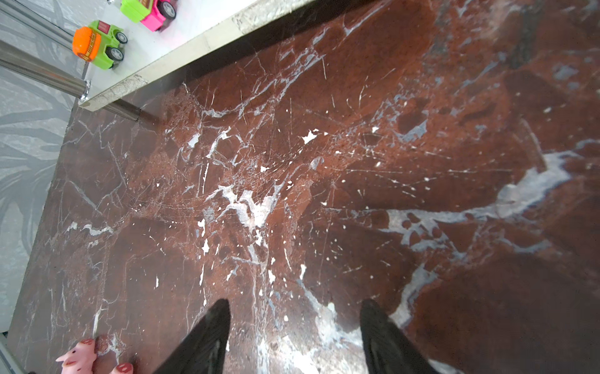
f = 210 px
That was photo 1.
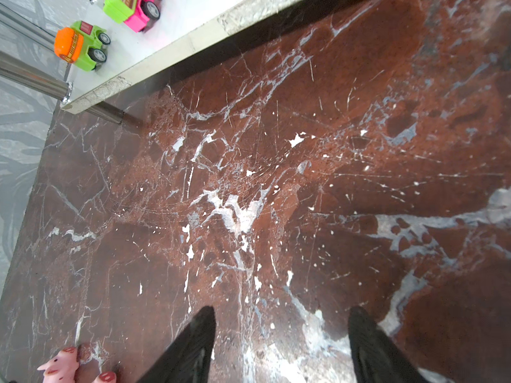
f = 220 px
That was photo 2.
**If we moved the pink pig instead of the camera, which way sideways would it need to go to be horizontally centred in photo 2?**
Right

